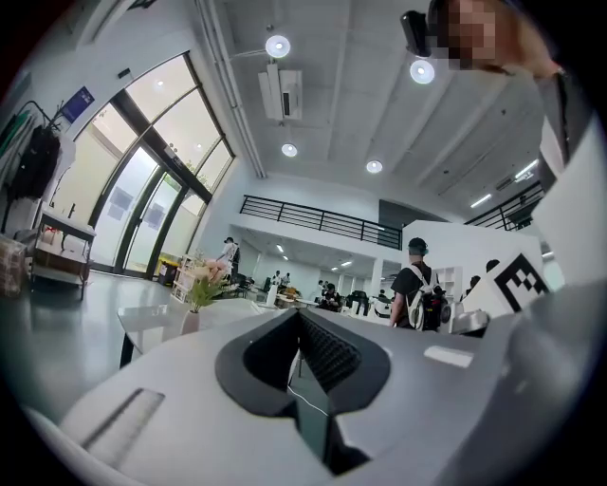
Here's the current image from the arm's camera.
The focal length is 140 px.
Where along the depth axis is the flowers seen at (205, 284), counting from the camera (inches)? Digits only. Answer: 15.5
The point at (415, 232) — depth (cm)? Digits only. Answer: 399.2
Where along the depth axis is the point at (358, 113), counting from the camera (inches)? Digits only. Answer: 140.1
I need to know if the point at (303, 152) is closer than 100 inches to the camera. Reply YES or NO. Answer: NO
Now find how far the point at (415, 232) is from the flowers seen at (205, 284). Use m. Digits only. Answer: 5.480
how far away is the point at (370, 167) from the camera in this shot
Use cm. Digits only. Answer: 429.7
